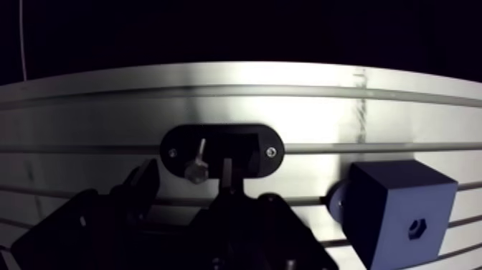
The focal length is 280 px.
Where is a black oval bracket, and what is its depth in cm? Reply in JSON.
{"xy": [248, 143], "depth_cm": 21.7}
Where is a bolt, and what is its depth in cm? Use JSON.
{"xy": [272, 150], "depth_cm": 22.5}
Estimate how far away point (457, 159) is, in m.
0.237
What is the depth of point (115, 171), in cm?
24.0
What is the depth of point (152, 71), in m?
0.221
